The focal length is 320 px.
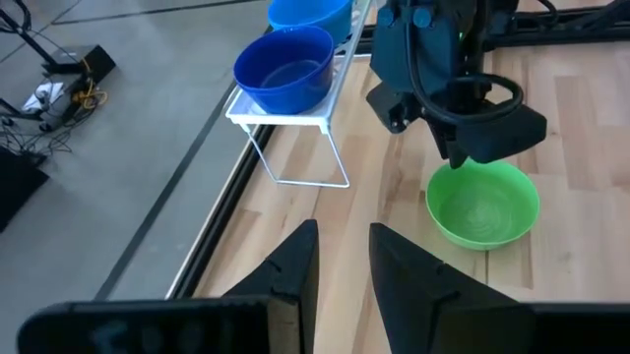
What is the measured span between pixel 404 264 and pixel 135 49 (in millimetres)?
3716

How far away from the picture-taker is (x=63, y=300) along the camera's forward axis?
5.061ft

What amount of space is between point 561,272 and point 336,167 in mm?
309

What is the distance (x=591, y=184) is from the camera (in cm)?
38.6

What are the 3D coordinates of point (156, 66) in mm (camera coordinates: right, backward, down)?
(-1415, -2770, -995)

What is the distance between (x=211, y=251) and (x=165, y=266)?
4.000 feet

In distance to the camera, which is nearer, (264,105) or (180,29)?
(264,105)

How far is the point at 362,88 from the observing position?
0.59m

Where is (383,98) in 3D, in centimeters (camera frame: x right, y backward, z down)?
(6.3, -30.4, -7.8)

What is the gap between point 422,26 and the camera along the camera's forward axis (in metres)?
0.21

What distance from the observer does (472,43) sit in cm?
27.1

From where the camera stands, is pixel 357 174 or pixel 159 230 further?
pixel 159 230

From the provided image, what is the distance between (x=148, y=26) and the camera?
331.1 cm

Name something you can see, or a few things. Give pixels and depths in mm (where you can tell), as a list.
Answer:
- bright green mini bowl (482, 203): 405 mm
- white wire rack (296, 118)

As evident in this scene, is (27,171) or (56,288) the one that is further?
(27,171)

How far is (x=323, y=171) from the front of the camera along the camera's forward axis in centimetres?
50.5

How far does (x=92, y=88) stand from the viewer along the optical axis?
8.963 feet

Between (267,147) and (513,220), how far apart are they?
0.39m
